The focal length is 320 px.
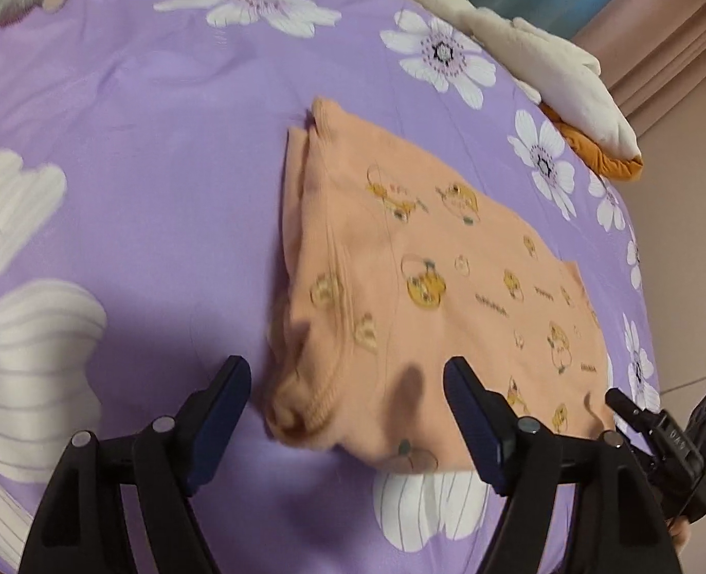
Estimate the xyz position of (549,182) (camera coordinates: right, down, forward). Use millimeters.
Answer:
(379, -199, 498)

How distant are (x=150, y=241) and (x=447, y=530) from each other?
0.195m

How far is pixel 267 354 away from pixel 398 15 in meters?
0.576

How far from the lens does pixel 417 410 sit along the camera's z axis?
11.8cm

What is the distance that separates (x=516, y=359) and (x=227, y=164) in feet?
0.656

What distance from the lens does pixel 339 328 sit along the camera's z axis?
0.114m

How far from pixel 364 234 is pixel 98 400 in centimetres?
13.4

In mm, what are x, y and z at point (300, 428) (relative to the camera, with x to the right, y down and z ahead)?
(-19, 50, 103)

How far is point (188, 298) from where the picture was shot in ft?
0.375

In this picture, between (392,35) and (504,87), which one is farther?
(504,87)

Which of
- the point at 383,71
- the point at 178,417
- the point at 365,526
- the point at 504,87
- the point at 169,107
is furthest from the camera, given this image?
the point at 504,87

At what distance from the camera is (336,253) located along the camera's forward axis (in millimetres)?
131

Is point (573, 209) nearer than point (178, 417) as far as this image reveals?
No

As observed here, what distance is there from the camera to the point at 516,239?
25.7 centimetres

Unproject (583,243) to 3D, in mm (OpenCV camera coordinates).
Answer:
(418, -76, 458)

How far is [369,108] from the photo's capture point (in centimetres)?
25.7

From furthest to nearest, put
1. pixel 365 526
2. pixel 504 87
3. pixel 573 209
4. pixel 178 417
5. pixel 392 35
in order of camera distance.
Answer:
pixel 573 209 → pixel 504 87 → pixel 392 35 → pixel 365 526 → pixel 178 417

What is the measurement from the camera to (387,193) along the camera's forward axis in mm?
183

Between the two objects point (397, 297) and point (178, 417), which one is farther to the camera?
point (397, 297)

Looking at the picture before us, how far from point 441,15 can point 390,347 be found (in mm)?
858

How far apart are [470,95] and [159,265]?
523 millimetres

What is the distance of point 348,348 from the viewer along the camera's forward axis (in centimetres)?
11.2

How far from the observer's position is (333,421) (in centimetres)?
10.0
